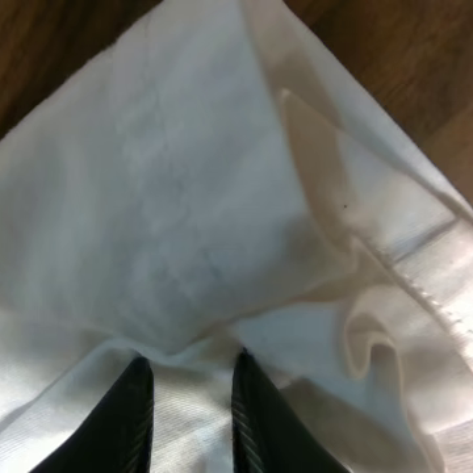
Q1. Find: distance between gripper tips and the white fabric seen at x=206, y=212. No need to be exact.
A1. 4 cm.

